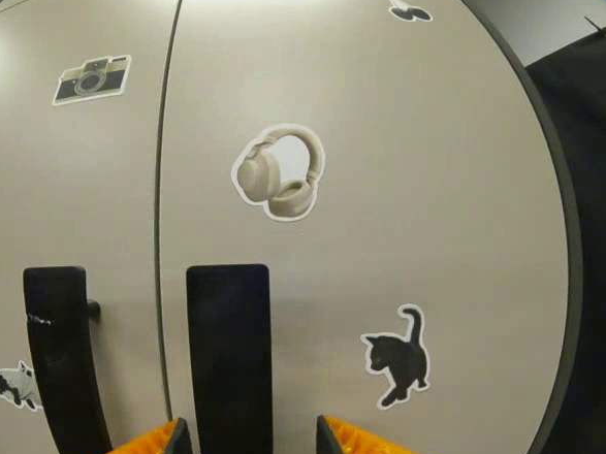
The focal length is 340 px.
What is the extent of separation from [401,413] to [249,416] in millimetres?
93

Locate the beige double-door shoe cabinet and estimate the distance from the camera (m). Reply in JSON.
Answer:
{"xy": [225, 148], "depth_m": 0.156}

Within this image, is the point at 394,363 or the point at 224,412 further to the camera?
the point at 394,363

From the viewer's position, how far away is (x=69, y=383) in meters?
0.093

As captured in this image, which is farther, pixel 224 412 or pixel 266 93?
pixel 266 93

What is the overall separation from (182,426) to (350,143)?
0.598 ft

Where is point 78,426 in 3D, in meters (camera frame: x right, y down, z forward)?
(-0.091, 0.093, 0.090)

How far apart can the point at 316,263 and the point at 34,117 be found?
19.1 cm

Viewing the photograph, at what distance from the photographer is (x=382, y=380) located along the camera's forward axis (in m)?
0.152

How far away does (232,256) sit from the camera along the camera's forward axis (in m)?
0.149

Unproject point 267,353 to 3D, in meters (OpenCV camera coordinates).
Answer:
(-0.012, 0.053, 0.113)

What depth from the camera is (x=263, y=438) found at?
108mm

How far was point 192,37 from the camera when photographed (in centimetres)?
16.5

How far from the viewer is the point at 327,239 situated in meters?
0.158

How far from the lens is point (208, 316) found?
0.112 meters

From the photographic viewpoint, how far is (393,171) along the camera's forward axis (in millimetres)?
168

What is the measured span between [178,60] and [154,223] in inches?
4.39
